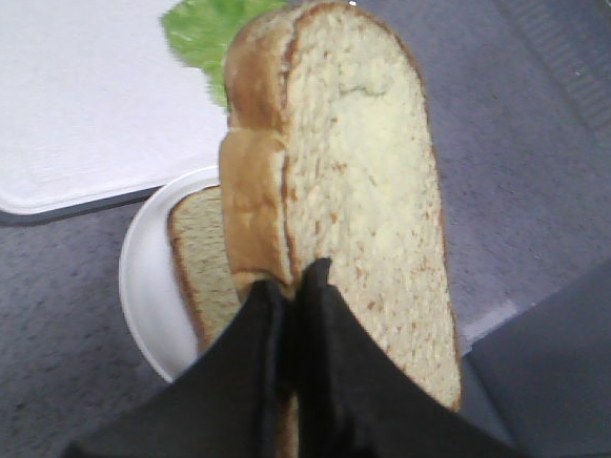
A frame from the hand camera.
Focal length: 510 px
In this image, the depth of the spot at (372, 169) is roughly 15.4 centimetres.
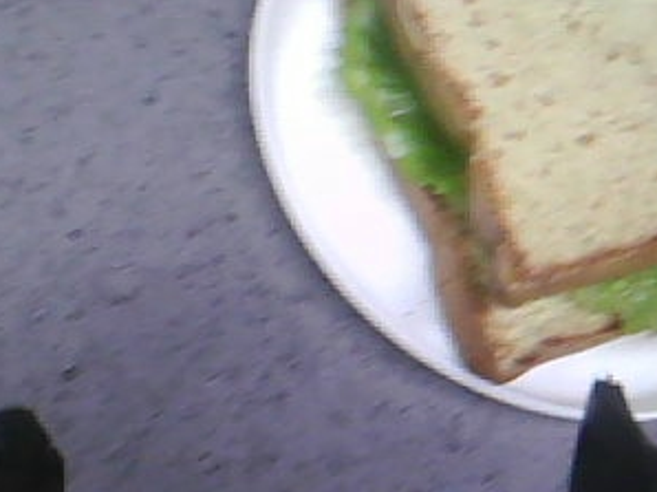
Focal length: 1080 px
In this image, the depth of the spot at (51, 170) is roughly 28.9 centimetres.
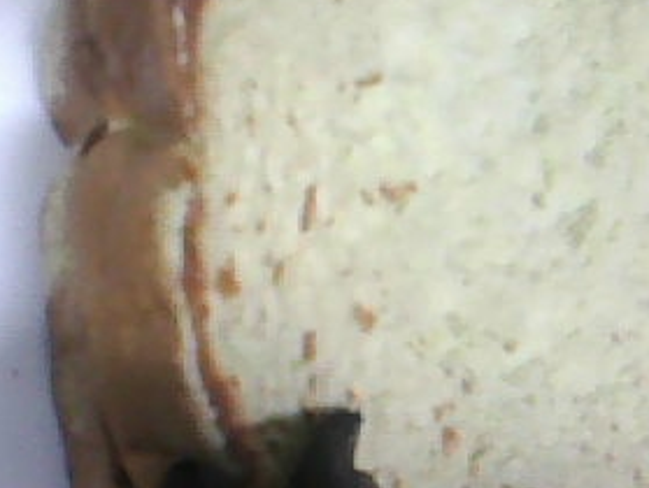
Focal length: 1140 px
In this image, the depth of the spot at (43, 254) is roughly 14.0 centimetres.
